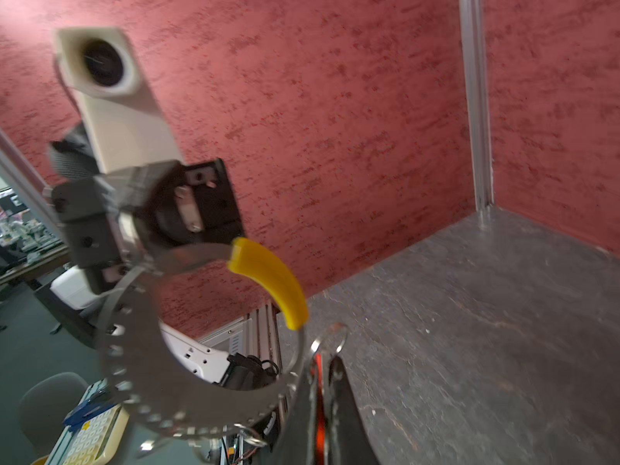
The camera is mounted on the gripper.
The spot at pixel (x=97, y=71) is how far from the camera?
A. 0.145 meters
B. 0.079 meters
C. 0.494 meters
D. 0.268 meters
A.
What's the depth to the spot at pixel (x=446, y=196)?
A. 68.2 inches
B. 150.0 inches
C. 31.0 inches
C.
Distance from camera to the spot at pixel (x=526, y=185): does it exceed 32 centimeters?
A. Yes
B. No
A.
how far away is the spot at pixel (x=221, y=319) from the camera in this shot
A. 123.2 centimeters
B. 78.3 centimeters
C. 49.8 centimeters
B.
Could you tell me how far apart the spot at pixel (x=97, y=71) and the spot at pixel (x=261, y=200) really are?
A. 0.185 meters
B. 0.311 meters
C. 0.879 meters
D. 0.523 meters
D.
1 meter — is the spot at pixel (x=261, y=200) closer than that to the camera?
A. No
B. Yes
B.
